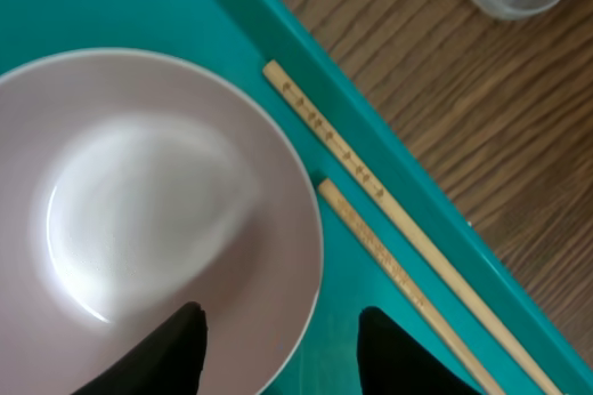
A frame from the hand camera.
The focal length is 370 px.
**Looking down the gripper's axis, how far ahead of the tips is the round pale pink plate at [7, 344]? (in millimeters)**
14 mm.

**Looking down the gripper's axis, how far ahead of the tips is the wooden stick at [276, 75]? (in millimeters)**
85 mm.

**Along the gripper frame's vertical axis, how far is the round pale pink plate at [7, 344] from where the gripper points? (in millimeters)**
Down: 25 mm.

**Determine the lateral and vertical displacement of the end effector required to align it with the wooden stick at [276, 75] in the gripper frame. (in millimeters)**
Left: 2 mm; up: 48 mm.

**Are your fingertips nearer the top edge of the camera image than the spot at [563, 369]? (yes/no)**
Yes.

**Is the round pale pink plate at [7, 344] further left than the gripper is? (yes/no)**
Yes.

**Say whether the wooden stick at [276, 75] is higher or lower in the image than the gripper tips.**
Higher.

